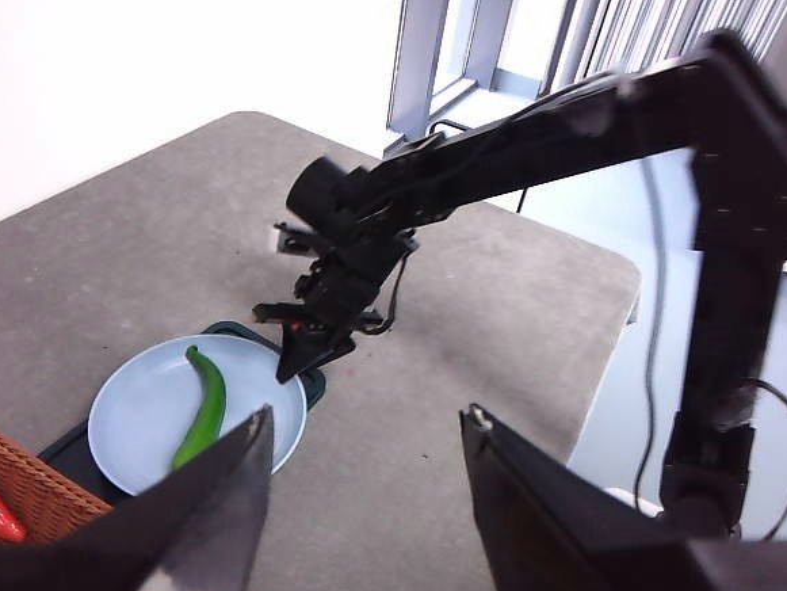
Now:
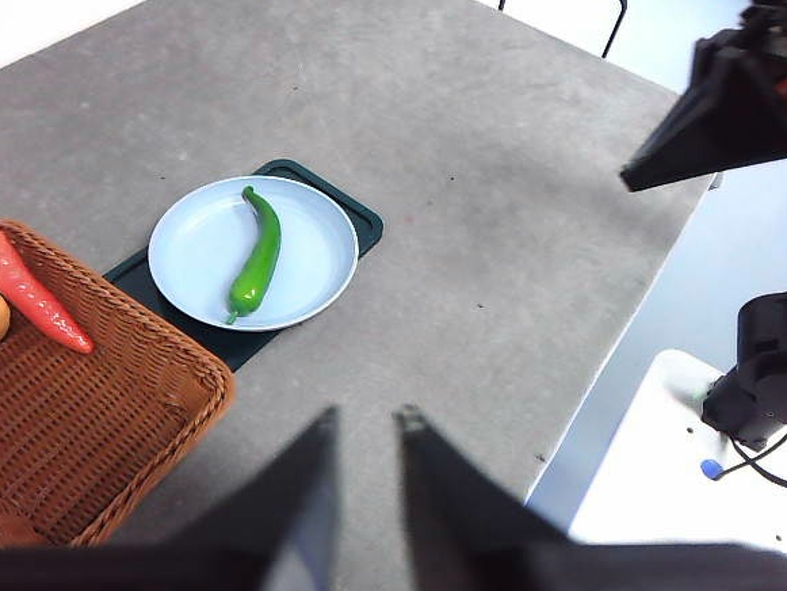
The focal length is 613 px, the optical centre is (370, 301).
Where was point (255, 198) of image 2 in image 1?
[199, 358]
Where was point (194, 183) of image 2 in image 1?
[137, 350]
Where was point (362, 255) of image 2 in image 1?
[307, 412]
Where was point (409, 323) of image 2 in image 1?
[356, 479]
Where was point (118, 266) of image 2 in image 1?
[55, 442]
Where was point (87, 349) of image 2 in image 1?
[18, 536]
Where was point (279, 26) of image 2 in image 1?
[221, 196]
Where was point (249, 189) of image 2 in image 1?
[193, 348]
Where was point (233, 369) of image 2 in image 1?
hidden
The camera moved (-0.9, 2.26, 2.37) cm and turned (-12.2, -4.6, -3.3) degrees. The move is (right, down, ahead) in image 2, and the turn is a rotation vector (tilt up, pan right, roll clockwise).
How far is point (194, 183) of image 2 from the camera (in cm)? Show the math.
Match in image 1: (137, 350)
Lens distortion: small
Without the rotation = (137, 350) rotated by (12.2, 4.6, 3.3) degrees = (192, 207)
Disparity in y = 207 - 183 = 24 px
Pixels from centre = 207 - 301 = -94 px
Depth = (focal length * move down - pixels from centre * move ahead) / disparity = (613 * 2.26 - (-94) * 2.37) / 24 = (1385.38 - (-222.78)) / 24 = 1608.16 / 24 = 67.0 cm
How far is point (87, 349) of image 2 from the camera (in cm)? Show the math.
Match in image 1: (18, 536)
Lens distortion: small
Without the rotation = (18, 536) rotated by (12.2, 4.6, 3.3) degrees = (88, 372)
Disparity in y = 372 - 349 = 23 px
Pixels from centre = 372 - 301 = 71 px
Depth = (focal length * move down - pixels from centre * move ahead) / disparity = (613 * 2.26 - 71 * 2.37) / 23 = (1385.38 - 168.27) / 23 = 1217.11 / 23 = 52.9 cm
